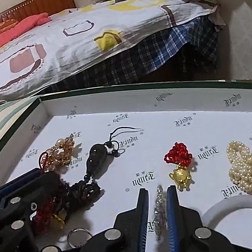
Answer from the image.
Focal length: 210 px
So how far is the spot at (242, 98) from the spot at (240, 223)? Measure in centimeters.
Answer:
12cm
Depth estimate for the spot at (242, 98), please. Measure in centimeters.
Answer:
18cm
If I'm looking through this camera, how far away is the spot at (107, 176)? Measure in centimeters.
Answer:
17cm
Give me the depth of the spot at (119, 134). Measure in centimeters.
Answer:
21cm
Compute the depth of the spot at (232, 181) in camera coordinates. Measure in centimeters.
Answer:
13cm
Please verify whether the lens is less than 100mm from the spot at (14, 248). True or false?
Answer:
True
